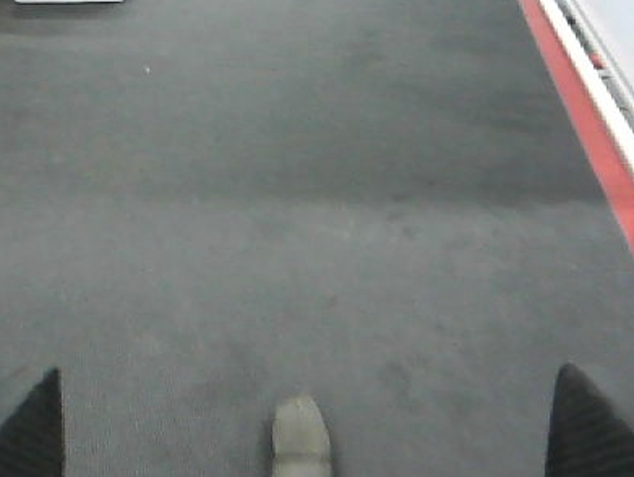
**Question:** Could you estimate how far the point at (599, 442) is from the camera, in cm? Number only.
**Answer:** 10.4

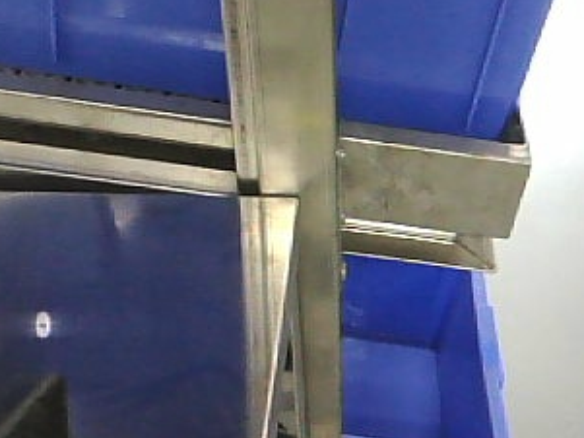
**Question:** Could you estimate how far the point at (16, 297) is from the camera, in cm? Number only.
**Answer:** 54.0

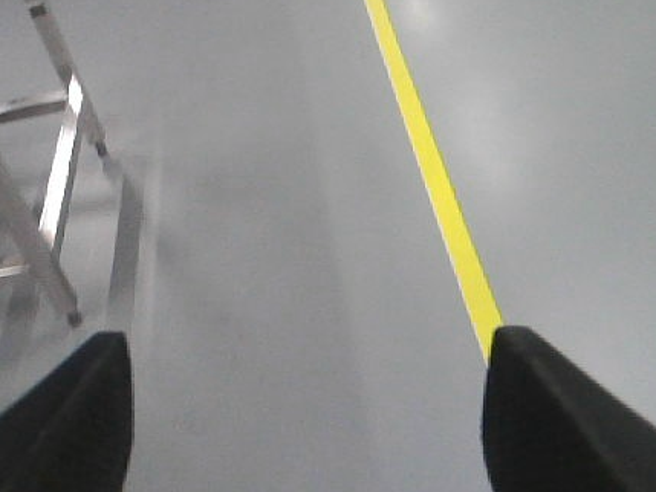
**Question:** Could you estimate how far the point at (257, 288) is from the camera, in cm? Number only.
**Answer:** 155.2

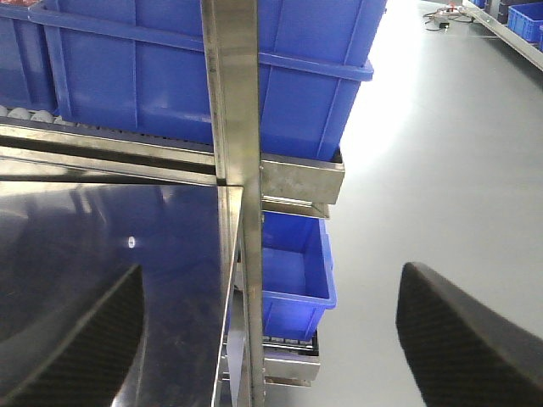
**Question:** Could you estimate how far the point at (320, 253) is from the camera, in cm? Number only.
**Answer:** 109.8

